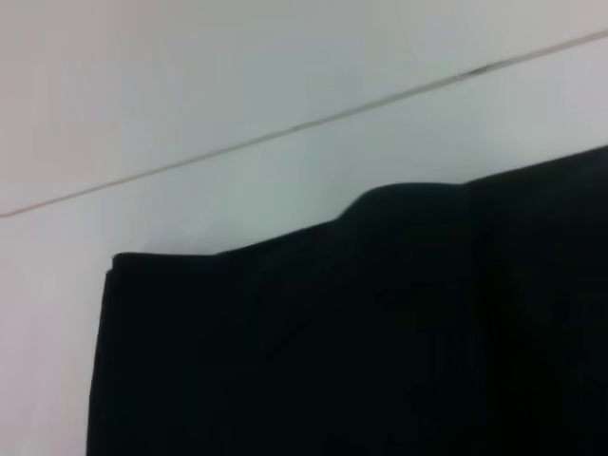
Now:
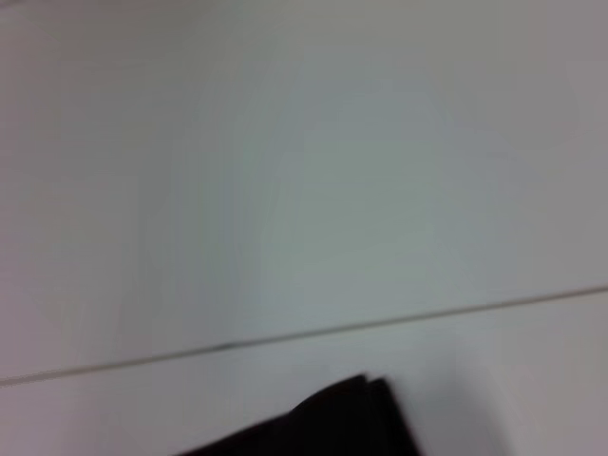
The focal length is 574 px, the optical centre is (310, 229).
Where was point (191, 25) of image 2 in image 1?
out of view
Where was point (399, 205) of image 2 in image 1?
out of view
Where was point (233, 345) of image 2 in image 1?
[472, 72]
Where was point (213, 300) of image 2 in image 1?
[439, 30]
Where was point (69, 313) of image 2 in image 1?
[272, 78]
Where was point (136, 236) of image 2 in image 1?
out of view
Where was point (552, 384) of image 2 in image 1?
out of view
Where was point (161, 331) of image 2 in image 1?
[377, 75]
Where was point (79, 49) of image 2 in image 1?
out of view
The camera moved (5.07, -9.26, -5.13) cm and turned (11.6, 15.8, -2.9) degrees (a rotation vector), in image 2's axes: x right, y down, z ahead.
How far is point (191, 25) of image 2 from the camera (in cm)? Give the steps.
Same point in image 1: out of view, so can't triangulate
Estimated depth ~ 65.3 cm
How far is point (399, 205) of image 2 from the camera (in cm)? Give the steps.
Same point in image 1: out of view, so can't triangulate
Estimated depth ~ 40.6 cm
